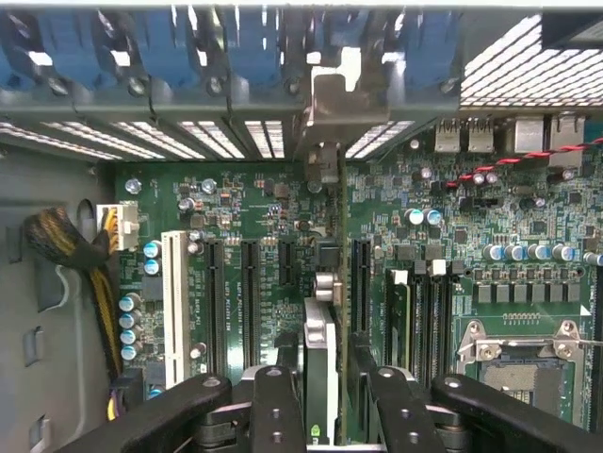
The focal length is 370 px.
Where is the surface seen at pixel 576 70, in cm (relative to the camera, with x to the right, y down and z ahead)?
(9.3, -5.4, 12.4)

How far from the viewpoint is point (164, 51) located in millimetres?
83

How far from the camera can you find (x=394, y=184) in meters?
0.209

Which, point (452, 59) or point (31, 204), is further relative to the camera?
point (31, 204)

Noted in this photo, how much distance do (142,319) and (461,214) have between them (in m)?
0.190

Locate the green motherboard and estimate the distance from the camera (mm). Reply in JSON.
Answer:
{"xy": [236, 202], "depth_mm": 207}

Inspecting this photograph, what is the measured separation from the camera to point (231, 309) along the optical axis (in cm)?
21.0

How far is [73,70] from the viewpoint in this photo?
0.086 meters

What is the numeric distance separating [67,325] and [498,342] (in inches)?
8.93

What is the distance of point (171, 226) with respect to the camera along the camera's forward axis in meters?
0.207

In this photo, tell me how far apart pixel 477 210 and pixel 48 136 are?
8.13 inches

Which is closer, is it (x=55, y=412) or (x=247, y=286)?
(x=55, y=412)

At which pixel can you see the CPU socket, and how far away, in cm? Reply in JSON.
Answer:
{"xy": [513, 362], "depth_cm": 21.4}

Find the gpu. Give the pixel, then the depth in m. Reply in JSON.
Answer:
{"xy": [320, 352], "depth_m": 0.138}

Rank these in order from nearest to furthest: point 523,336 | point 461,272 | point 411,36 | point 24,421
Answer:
point 411,36, point 24,421, point 461,272, point 523,336

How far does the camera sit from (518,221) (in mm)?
212

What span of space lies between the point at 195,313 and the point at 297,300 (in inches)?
2.29

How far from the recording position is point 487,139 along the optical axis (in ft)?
0.630

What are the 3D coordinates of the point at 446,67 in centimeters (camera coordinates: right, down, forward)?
(3.5, -3.9, 8.8)

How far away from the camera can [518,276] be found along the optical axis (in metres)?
0.213
